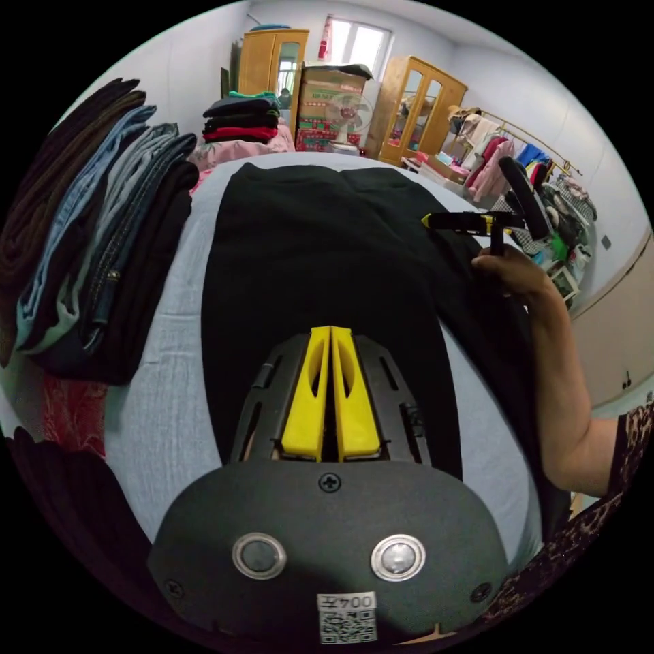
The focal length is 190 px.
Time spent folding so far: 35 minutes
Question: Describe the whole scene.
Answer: A black garment is laid out on a light blue surface in a bedroom, with a gripper with yellow jaws in front of it and a person's arm holding another tool on the right. Folded clothes are stacked on the left and further back. Wooden wardrobes, a fan, a window and a rack of hanging clothes are in the background.

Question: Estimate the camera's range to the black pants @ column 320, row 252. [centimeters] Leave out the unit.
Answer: 23.2

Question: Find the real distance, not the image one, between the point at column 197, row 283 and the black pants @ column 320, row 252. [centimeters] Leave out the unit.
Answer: 16.2

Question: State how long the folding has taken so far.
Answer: The folding has taken 35 minutes so far.

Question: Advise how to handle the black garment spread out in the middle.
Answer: Smooth it flat, then fold it neatly.

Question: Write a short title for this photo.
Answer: Folding Clothes in a Bedroom

